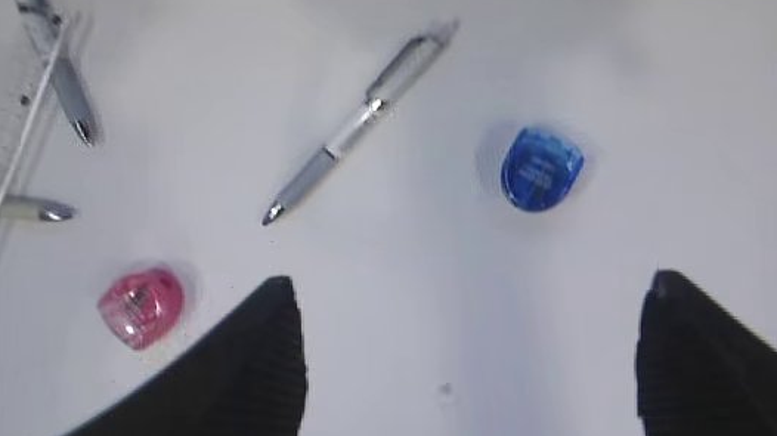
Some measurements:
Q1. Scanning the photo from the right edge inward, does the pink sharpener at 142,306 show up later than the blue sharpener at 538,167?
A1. Yes.

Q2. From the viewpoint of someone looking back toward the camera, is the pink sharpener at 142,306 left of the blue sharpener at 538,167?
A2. No.

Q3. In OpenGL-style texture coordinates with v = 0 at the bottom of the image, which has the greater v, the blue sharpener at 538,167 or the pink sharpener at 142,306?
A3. The blue sharpener.

